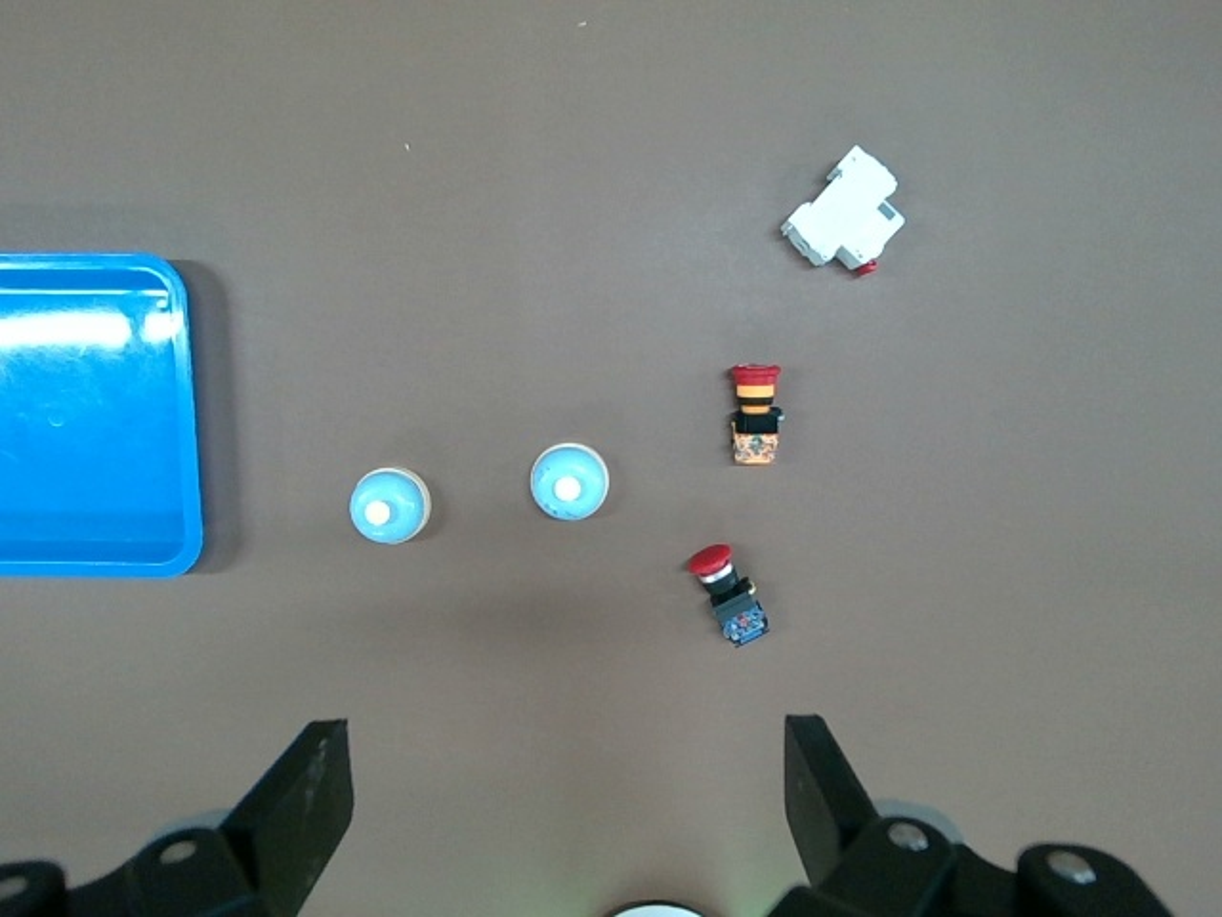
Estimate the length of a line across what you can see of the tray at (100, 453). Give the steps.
Actual size ~ 26.2 cm
Edges: (101, 255), (101, 575)
Size in pixels = 575 - 255 = 320 px
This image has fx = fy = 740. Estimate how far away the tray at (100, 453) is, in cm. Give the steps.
Distance from the camera = focal length * actual size / size in pixels = 740 * 26.2 / 320 = 60.6 cm
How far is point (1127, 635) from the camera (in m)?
0.615
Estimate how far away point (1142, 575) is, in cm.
60.8
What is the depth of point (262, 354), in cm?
61.5
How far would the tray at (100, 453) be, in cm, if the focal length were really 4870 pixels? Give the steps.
Distance from the camera = focal length * actual size / size in pixels = 4870 * 26.2 / 320 = 398.7 cm
